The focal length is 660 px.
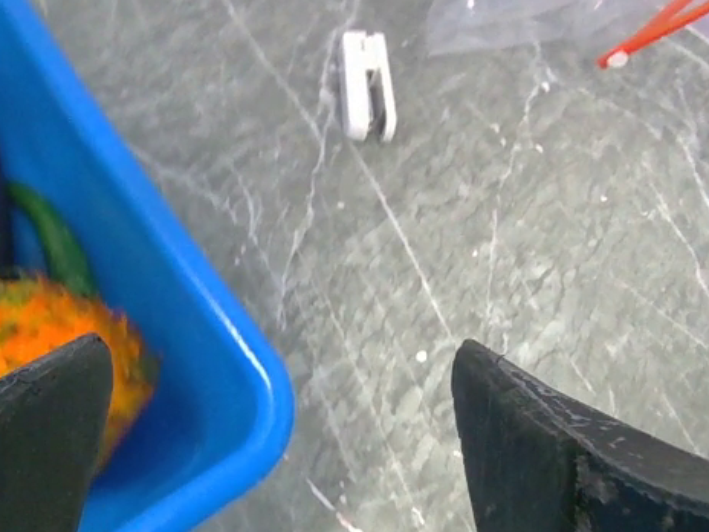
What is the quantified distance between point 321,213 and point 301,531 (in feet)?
0.74

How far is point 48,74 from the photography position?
0.35 m

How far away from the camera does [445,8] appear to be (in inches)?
25.13

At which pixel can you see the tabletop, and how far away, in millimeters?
[607,254], 535 millimeters

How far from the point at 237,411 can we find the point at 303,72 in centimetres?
33.8

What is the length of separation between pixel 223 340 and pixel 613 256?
0.35 metres

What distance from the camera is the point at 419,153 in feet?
1.79

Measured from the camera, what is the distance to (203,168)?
49.7cm

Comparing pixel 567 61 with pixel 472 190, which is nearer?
pixel 472 190

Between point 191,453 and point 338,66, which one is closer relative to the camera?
point 191,453

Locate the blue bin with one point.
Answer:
[170, 462]

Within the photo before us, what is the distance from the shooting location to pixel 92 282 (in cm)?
41.0

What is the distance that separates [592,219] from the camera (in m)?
0.55

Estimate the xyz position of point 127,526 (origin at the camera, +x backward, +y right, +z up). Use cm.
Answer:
(-25.9, -9.2, -10.6)

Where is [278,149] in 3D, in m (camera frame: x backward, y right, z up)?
(-0.520, -0.061, 0.092)

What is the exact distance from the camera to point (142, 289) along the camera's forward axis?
37.7 centimetres

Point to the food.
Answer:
[28,346]

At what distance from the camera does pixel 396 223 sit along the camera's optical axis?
1.669 feet

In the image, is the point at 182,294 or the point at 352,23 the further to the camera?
the point at 352,23

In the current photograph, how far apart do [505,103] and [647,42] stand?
188 millimetres

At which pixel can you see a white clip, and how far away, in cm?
[365,81], 53.3 cm
